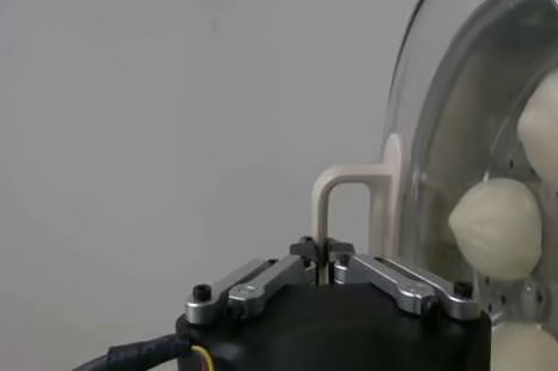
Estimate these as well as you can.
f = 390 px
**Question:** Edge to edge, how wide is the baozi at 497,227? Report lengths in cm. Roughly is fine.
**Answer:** roughly 6 cm

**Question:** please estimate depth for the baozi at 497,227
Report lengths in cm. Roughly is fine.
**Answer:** The baozi at 497,227 sits about 28 cm away.

